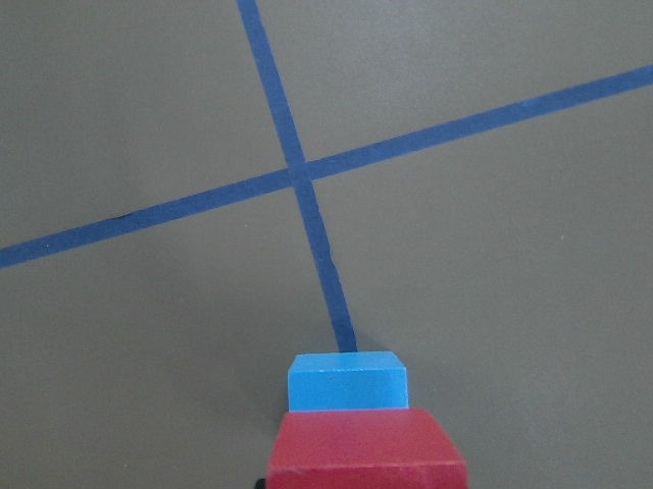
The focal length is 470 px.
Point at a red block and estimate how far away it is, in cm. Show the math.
Pixel: (378, 448)
Opposite edges: (273, 448), (455, 448)
Size in pixels = 455 − 273 = 182 px
True size ≈ 5.2 cm
Distance from the camera = focal length × true size ÷ size in pixels = 470 × 5.2 ÷ 182 = 13.4 cm
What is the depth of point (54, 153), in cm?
25.1
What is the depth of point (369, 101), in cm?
25.0
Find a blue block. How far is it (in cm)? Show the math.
Pixel: (361, 379)
Opposite edges: (288, 383), (406, 379)
Size in pixels = √((406 − 288)² + (383 − 379)²) = 118 px
True size ≈ 4.9 cm
Distance from the camera = focal length × true size ÷ size in pixels = 470 × 4.9 ÷ 118 = 19.5 cm
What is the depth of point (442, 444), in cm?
13.7
